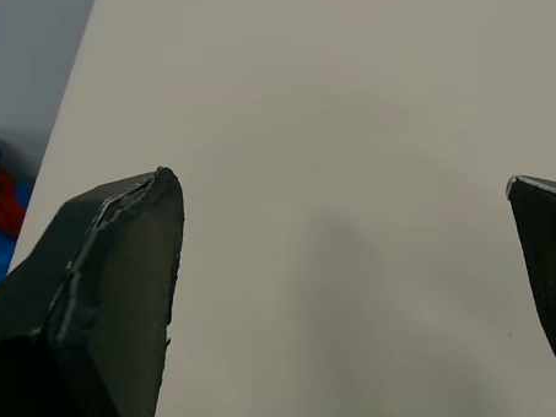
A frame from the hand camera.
Q: Estimate the camera's range to the surface at column 166, row 234. Tell me briefly.
A: Looks like 8.7 cm.
Q: Estimate the camera's range to the surface at column 554, row 290. Tell me briefly.
A: Looks like 7.8 cm.
Q: Estimate the camera's range to the surface at column 107, row 265. Tell me briefly.
A: Looks like 6.2 cm.
Q: Estimate the camera's range to the surface at column 160, row 174. Tell me briefly.
A: Looks like 9.2 cm.
Q: Estimate the camera's range to the surface at column 524, row 231. Tell me briefly.
A: Looks like 8.9 cm.
Q: Estimate the camera's range to the surface at column 87, row 410. Tell me briefly.
A: Looks like 6.1 cm.
Q: Taking depth into account, what's the distance between the surface at column 554, row 290 and the surface at column 93, row 196? Tell me briefly.
A: Straight line: 7.6 cm.
Q: What's the distance to the surface at column 93, row 196 from the camera position? Tell me briefly.
A: The camera is 7.5 cm from the surface at column 93, row 196.
